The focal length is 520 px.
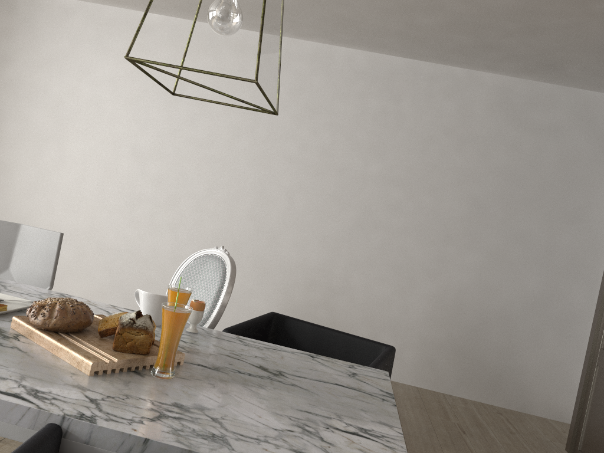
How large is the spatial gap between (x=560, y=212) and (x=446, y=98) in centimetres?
116

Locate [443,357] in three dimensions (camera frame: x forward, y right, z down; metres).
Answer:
(3.84, 1.04, 0.96)

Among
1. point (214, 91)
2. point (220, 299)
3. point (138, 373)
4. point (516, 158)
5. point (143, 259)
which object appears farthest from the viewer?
point (143, 259)

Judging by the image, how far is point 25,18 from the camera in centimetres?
424

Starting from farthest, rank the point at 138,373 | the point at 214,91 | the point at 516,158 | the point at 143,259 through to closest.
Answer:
the point at 143,259, the point at 516,158, the point at 214,91, the point at 138,373

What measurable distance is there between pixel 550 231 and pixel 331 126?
1.77 meters

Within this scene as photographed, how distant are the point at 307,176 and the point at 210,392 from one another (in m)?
2.92

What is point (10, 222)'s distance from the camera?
2.23 m

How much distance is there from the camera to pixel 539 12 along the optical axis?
2814 millimetres

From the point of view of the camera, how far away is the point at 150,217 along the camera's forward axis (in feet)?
13.4

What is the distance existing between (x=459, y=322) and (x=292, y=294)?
125 cm

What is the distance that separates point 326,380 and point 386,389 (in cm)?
18

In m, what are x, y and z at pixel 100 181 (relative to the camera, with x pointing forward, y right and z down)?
(4.14, -1.60, -0.35)

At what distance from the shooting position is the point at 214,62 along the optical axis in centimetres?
407

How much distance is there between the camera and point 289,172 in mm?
3990

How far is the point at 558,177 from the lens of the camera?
378 cm

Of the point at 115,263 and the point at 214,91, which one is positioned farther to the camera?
the point at 115,263

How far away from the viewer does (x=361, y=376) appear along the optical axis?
1570 millimetres

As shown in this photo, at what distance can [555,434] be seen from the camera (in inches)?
134

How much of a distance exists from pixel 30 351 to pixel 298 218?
2883 millimetres

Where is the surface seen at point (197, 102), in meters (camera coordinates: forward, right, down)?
(4.08, -0.82, -0.96)

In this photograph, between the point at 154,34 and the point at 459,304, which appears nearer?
the point at 459,304

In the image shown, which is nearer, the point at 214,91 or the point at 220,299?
the point at 214,91
